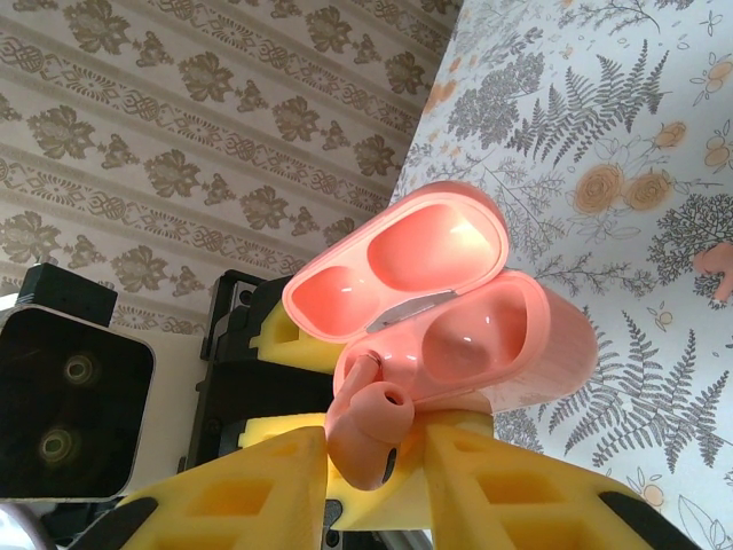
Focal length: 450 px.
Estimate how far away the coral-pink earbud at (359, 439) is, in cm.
8.1
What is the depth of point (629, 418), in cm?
26.7
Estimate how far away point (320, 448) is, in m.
0.08
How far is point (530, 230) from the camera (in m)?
0.39
